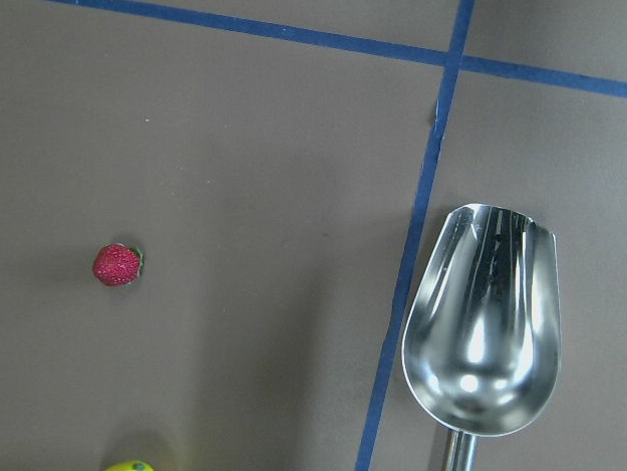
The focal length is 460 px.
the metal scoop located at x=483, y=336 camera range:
30.9cm.
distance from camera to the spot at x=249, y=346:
35.0cm.
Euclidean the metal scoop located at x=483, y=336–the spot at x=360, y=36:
22.4cm.
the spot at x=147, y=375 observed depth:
36.1cm.
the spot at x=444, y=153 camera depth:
32.6cm.
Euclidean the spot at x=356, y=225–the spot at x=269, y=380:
13.3cm.
